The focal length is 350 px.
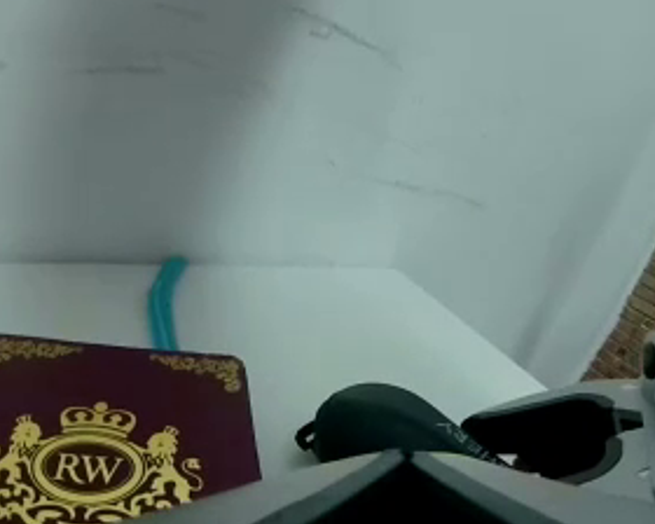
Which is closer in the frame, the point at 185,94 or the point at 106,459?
the point at 106,459

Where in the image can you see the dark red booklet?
(69, 480)

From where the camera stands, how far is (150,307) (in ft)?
0.962

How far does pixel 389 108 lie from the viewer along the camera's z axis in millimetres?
419

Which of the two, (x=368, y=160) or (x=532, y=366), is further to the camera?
(x=532, y=366)

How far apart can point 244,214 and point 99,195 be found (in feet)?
0.481

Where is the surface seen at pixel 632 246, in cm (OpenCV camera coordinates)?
(122.8, -8.6, 111.2)

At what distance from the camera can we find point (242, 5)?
29.2cm

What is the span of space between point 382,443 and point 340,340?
180mm

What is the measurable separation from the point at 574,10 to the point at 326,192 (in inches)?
22.88

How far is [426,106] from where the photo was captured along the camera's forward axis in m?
0.442

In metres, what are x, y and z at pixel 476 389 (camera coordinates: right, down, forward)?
(0.148, 0.130, 0.320)

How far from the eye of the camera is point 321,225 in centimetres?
45.2

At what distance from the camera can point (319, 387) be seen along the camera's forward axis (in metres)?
0.274

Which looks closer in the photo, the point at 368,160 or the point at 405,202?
the point at 368,160

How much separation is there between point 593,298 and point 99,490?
1.599m

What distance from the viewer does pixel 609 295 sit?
3.918 feet

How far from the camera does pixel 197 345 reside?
27.7 centimetres
